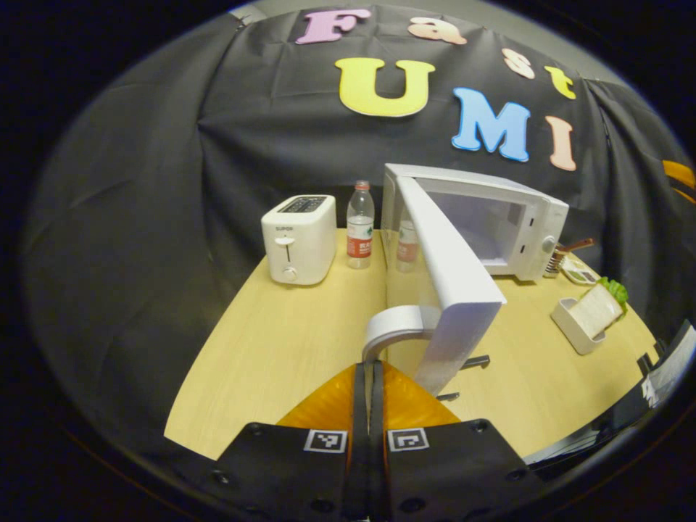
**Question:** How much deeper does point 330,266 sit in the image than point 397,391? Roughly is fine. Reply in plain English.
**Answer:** Along the depth axis, point 330,266 lies beyond point 397,391 by 505 millimeters.

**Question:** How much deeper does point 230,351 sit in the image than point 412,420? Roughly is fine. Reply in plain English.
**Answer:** Along the depth axis, point 230,351 lies beyond point 412,420 by 255 millimeters.

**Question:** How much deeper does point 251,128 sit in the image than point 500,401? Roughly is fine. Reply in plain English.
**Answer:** Along the depth axis, point 251,128 lies beyond point 500,401 by 372 millimeters.

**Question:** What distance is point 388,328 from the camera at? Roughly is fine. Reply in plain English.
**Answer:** From where the picture was taken, point 388,328 is about 124 millimeters away.

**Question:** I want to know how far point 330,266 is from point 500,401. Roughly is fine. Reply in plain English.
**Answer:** The segment joining point 330,266 and point 500,401 has a length of 512 millimeters.

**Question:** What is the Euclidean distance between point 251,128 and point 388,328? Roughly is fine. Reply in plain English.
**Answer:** Going straight from point 251,128 to point 388,328 covers 802 millimeters.

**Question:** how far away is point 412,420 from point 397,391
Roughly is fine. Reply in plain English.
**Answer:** The direct distance between point 397,391 and point 412,420 works out to 25 millimeters.

